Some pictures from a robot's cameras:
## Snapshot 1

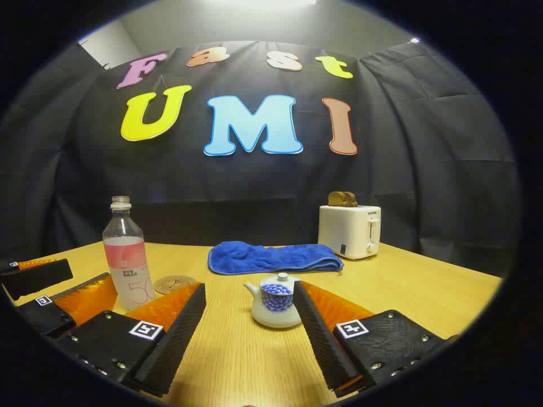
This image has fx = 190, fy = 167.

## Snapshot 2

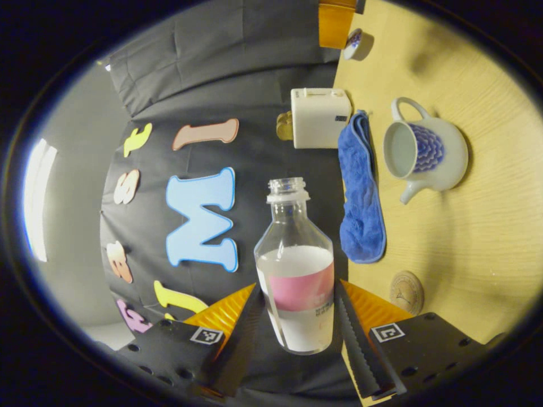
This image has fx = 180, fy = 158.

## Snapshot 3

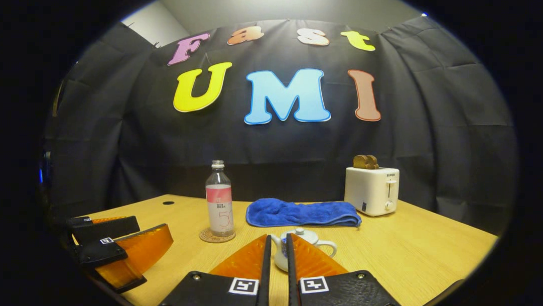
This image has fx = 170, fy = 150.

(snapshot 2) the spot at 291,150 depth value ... 56 cm.
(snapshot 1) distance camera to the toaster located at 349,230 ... 46 cm.
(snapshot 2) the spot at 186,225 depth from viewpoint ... 56 cm.
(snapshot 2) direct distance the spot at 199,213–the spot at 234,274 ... 25 cm.
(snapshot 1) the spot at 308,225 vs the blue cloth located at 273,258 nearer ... The blue cloth located at 273,258.
